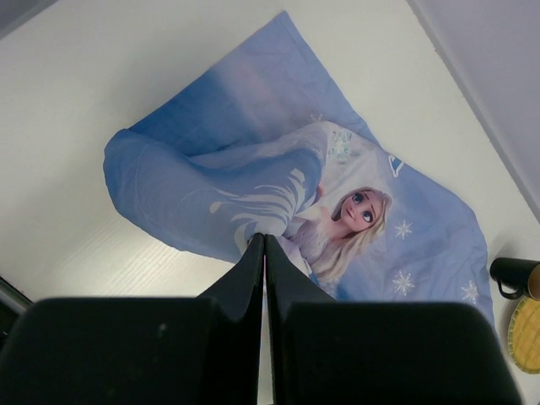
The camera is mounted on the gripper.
Out of point x=379, y=243 and point x=517, y=342, which one is the farther away?
Answer:
Point x=517, y=342.
Please tell me whether point x=215, y=106 or point x=374, y=210 is farther from the camera.
Answer:
Point x=374, y=210.
What's the distance to point x=441, y=56 from the camera position, in cm?
Answer:
57.2 cm.
What distance separates point x=344, y=249 from the camera, in cm?
Answer:
51.5 cm.
Depth to point x=506, y=213, please. Use cm.
Answer:
64.1 cm.
Estimate the true distance between point x=517, y=342 and point x=441, y=56. Use cm.
Answer:
57.9 cm.
Distance between point x=374, y=210 and point x=506, y=213 please
Use cm.
Answer:
31.6 cm.
